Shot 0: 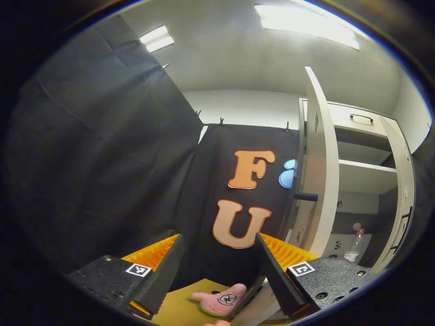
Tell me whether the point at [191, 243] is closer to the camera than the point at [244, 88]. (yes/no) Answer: Yes.
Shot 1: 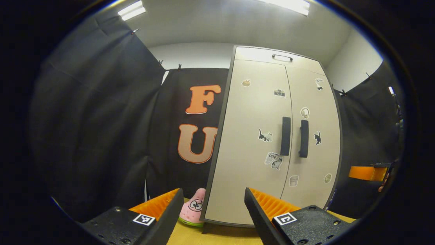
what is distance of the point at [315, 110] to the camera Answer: It's 16.2 inches away.
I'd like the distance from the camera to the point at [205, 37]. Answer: Depth: 59.8 inches.
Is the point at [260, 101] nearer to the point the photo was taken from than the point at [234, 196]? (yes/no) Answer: No.
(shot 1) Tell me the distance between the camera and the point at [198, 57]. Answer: It's about 57.4 inches away.
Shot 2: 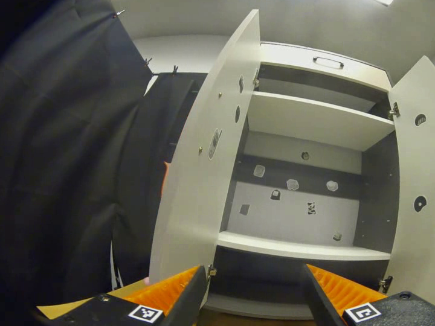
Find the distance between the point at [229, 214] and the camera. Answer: Estimated at 27.1 inches.
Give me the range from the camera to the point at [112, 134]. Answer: About 35.3 inches from the camera.
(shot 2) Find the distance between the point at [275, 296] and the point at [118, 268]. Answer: Looks like 33.1 inches.
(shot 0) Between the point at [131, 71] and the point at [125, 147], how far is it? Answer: Just about 16.2 inches.
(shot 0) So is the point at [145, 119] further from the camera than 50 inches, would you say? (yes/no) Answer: No.
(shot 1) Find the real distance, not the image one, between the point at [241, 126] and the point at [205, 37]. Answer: Approximately 74.0 inches.
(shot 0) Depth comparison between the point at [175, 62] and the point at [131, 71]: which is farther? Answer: The point at [175, 62], by depth.
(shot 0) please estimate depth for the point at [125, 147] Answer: The camera is 21.4 inches from the point at [125, 147].
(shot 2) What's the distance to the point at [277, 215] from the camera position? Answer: Close to 25.7 inches.
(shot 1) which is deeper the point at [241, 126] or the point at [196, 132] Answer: My answer is the point at [196, 132].
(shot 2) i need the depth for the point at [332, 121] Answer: 20.9 inches or so.
